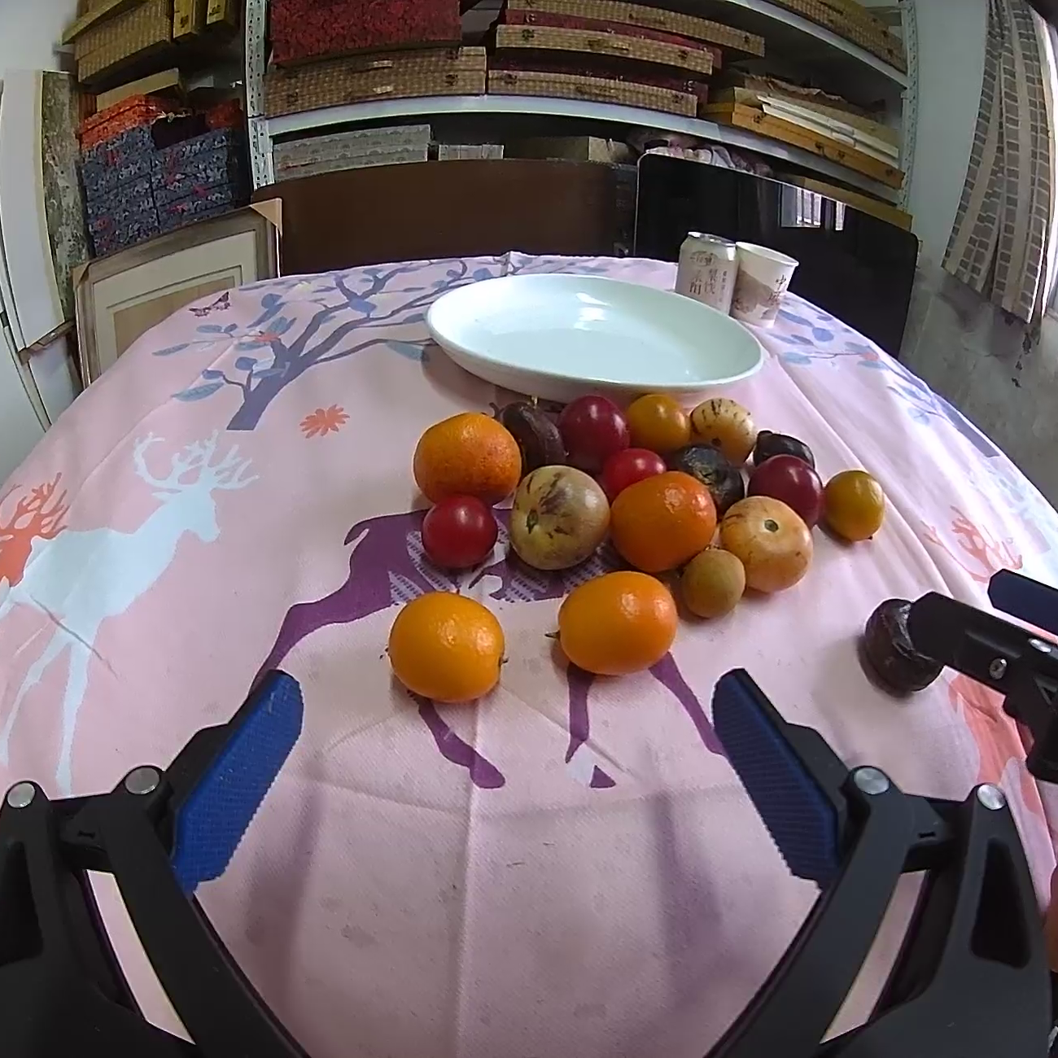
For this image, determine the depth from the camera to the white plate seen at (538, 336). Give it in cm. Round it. Looks like 38 centimetres.
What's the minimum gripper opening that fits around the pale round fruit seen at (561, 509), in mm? About 39 millimetres.
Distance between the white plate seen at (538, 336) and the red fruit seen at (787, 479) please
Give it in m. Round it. Somewhere around 0.25 metres.
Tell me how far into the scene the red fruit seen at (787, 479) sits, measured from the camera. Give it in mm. Roughly 211 millimetres.
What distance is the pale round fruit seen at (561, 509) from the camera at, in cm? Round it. It's about 18 centimetres away.
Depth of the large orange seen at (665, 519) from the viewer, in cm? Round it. Depth: 19 centimetres.
